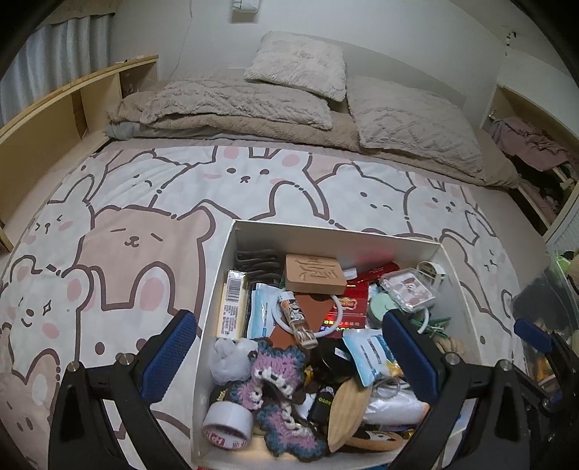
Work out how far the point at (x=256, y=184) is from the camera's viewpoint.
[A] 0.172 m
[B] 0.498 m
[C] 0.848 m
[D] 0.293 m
B
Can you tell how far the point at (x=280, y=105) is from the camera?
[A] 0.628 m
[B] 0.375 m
A
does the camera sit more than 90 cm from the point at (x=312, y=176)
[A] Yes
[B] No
B
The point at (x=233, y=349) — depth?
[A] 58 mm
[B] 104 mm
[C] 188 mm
C
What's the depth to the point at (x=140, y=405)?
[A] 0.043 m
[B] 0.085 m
A
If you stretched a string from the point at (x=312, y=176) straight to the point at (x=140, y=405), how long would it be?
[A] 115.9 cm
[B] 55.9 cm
B
